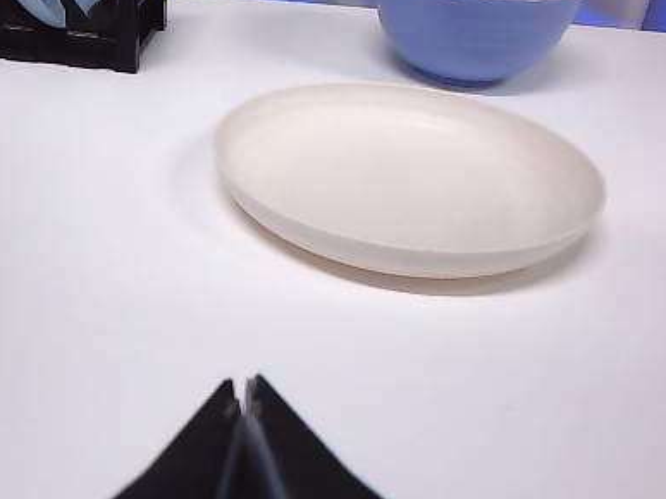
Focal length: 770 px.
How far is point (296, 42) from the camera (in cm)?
64.1
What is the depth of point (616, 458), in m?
0.27
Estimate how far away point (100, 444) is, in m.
0.26
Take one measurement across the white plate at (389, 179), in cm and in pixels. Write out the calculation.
Physical span ~ 18.9 cm
Edges: (216, 147), (596, 213)
Span in pixels = sqrt((596 - 216)**2 + (213 - 147)**2) = 386 px
